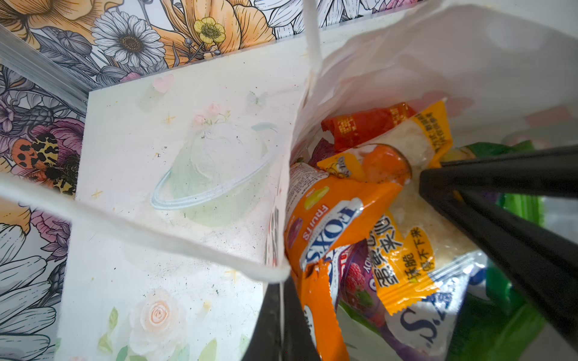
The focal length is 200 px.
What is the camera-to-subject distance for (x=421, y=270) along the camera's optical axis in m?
0.117

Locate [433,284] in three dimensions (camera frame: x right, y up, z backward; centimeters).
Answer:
(8.8, -6.0, -11.8)

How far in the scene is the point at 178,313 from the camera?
1.073ft

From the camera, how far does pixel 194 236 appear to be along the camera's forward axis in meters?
0.359

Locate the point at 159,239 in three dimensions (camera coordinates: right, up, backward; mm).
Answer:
(-218, -108, -361)

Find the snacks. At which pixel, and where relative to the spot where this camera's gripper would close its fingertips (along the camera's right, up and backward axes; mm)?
(328,225), offset (24, 27, -7)

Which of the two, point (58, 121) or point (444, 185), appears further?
point (58, 121)

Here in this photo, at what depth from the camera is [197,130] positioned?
421 mm

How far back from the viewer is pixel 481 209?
95 mm

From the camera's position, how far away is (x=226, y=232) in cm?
35.5

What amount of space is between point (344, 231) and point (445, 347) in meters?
0.102

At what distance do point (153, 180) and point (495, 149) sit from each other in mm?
482

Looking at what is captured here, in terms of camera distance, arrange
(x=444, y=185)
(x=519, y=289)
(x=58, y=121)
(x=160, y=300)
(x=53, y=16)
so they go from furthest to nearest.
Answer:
(x=58, y=121), (x=53, y=16), (x=160, y=300), (x=444, y=185), (x=519, y=289)

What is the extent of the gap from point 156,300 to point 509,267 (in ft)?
1.393

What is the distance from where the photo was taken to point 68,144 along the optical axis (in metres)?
0.465

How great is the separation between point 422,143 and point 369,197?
0.153 feet

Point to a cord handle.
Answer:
(156, 238)

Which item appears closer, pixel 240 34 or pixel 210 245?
pixel 210 245

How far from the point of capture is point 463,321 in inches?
5.44

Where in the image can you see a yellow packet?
(403, 262)
